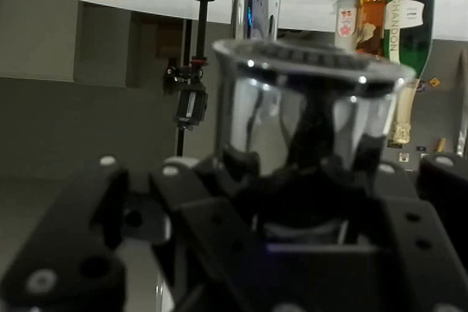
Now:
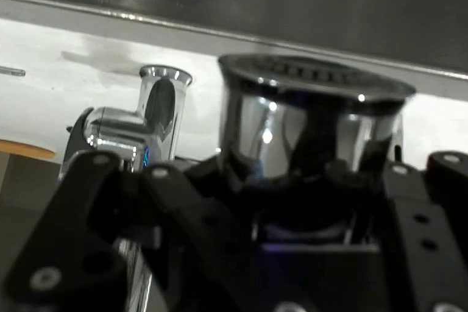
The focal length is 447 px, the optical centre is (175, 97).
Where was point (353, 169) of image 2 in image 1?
on the gripper
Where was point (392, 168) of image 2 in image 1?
on the gripper
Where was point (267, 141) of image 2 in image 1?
moved
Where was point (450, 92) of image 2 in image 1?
out of view
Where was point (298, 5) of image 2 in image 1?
out of view
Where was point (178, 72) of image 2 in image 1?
out of view
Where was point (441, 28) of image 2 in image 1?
out of view
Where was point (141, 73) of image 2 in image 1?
out of view
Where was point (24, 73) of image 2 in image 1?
out of view
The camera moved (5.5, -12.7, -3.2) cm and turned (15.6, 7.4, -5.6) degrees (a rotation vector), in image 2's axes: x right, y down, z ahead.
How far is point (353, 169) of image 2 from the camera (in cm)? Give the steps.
In image 1: it moves with the camera, so can't triangulate
Depth by eye ≈ 10.9 cm
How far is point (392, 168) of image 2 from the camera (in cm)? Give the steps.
In image 1: it moves with the camera, so can't triangulate
Depth by eye ≈ 12.2 cm
